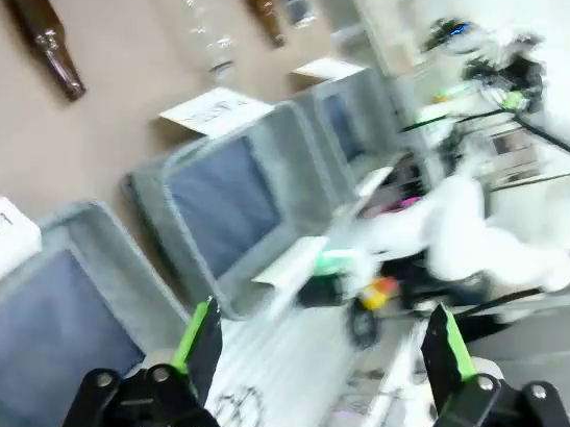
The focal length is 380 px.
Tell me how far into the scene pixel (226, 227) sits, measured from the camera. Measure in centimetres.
57.1 centimetres.

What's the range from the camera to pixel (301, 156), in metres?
0.624 metres.

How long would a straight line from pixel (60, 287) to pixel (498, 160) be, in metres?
2.746 metres.

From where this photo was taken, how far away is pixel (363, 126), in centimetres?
89.2 centimetres.

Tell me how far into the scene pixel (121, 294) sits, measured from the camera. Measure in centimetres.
40.5 centimetres.

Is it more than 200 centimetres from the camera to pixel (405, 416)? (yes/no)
No.

